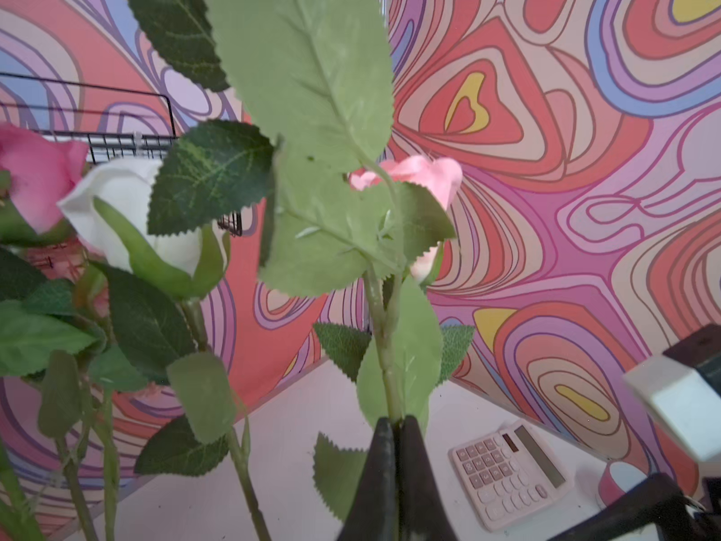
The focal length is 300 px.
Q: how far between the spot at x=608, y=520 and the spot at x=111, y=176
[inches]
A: 11.3 inches
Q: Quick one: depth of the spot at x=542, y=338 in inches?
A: 21.9 inches
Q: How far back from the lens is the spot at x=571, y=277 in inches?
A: 19.5 inches
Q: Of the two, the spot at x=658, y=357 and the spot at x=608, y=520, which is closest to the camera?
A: the spot at x=658, y=357
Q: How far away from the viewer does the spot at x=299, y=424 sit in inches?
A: 22.7 inches
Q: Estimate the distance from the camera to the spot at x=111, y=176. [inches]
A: 4.8 inches
